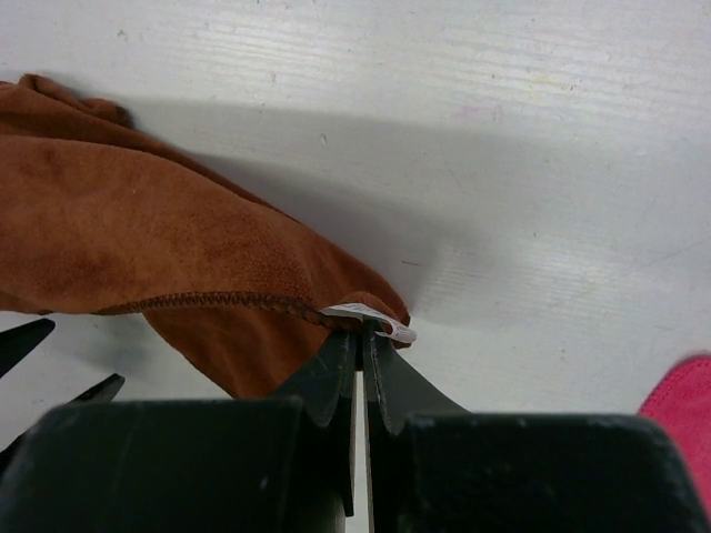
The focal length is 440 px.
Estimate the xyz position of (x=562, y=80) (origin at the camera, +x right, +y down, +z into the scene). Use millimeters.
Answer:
(90, -88, 196)

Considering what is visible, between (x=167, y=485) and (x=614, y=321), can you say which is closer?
(x=167, y=485)

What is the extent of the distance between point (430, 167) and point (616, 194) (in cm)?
8.9

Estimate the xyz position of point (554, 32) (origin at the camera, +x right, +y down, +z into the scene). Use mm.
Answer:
(84, -106, 191)

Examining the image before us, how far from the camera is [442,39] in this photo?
0.667 feet

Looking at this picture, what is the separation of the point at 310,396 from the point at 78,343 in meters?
0.33

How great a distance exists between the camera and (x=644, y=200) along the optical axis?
20.4 centimetres

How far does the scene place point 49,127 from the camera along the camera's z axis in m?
0.25

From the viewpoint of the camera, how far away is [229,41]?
229mm

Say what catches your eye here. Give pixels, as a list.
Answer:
- small white label (397, 330)

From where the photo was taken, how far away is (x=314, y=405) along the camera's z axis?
0.251ft

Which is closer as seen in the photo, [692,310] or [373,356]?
[373,356]

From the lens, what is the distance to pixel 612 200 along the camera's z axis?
20.8 centimetres

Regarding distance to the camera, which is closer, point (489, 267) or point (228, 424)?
point (228, 424)

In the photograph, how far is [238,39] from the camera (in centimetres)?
22.7

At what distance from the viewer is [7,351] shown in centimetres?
26.5

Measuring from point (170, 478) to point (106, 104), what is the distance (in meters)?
0.29

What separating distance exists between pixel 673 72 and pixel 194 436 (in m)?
0.23
